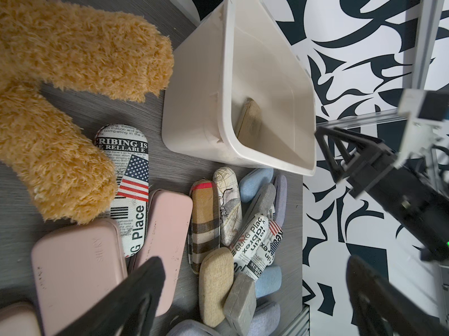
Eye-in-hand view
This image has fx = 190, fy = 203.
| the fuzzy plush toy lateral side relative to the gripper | left |
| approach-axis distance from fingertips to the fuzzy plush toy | 111 millimetres |
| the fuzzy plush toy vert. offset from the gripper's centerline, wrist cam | up 96 millimetres |
